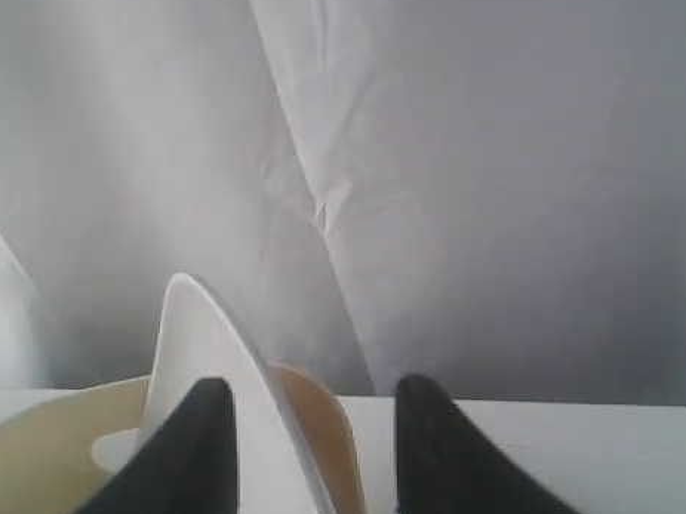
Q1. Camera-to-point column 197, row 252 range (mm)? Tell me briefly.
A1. It's roughly 527mm from the lens.

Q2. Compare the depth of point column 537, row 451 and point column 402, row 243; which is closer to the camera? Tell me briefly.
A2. That's point column 537, row 451.

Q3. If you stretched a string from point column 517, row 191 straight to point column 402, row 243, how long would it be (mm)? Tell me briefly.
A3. Roughly 84mm.

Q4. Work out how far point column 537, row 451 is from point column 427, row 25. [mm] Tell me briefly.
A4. Around 249mm.

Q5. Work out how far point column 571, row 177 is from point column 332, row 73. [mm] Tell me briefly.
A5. Straight line: 163mm.

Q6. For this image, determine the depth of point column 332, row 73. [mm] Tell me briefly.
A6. 433mm, roughly.

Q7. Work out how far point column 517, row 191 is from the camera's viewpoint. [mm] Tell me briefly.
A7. Around 474mm.

